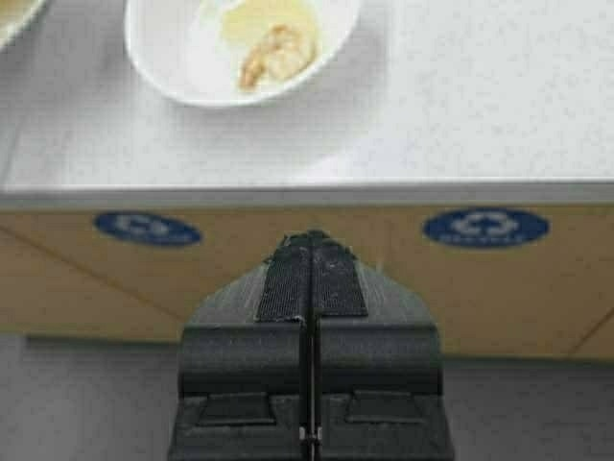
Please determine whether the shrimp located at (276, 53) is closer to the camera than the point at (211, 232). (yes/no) yes
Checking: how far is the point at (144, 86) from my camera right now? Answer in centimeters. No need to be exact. 43 centimeters
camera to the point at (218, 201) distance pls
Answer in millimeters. 419 millimeters
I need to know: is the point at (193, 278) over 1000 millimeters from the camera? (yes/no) no
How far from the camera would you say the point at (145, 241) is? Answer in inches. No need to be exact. 23 inches
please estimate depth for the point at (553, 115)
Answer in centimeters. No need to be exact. 36 centimeters
